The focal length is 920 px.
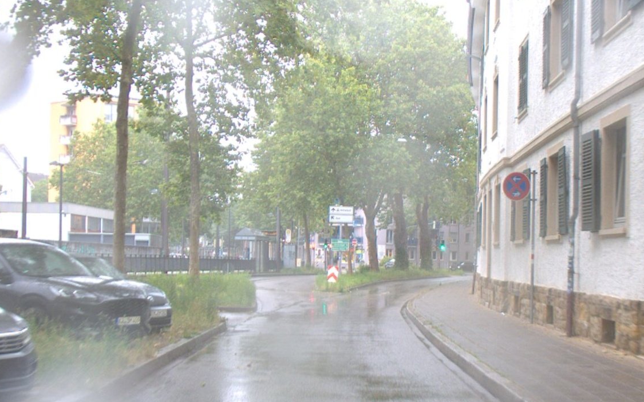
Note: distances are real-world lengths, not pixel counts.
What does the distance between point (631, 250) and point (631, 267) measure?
238 mm

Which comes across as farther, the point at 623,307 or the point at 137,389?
the point at 623,307

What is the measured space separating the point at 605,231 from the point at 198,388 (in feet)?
25.1

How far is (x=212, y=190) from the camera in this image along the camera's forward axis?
3206 cm

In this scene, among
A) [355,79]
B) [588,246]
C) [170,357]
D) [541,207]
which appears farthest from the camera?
[355,79]

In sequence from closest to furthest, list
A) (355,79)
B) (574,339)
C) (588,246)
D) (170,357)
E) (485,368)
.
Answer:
1. (485,368)
2. (170,357)
3. (574,339)
4. (588,246)
5. (355,79)

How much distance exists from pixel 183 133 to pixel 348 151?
25301mm

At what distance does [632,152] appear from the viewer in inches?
520

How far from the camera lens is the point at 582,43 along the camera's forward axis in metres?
16.0

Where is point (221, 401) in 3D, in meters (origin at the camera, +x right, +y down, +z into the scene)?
(-0.99, 1.87, 8.98)

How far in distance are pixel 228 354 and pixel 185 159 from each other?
18563mm

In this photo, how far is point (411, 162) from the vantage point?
202ft

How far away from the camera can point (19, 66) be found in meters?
20.5

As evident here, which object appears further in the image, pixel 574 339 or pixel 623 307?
pixel 574 339

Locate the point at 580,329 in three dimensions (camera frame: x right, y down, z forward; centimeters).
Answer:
(440, 209, 1559)

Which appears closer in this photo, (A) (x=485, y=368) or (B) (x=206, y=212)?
(A) (x=485, y=368)

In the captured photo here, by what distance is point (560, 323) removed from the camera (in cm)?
1708

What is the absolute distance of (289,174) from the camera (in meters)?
55.7

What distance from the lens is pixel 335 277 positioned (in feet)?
153

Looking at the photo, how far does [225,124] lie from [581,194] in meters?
17.4

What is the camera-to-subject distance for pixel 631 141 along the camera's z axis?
522 inches

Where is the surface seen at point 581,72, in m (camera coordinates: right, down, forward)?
(4.48, -2.11, 16.01)

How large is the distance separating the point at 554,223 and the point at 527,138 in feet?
12.2
